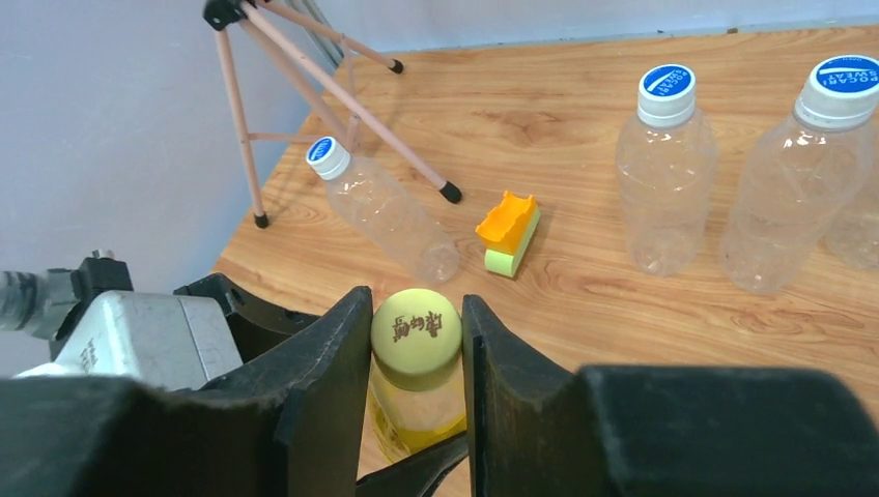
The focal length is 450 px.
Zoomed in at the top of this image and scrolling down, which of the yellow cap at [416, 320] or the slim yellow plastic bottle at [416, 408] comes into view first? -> the yellow cap
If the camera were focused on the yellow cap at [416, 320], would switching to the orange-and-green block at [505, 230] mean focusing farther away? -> yes
